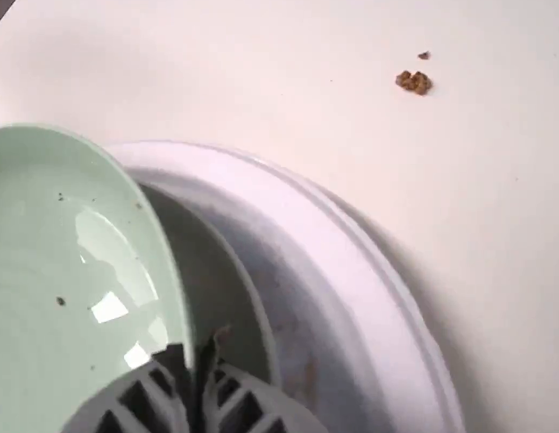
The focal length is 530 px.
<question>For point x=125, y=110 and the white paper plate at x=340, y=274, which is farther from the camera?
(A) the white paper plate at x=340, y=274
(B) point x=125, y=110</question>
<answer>B</answer>
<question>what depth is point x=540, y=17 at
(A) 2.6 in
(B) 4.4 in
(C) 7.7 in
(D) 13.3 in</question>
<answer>C</answer>
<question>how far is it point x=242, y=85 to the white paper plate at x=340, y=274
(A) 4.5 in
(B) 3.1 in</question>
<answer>A</answer>
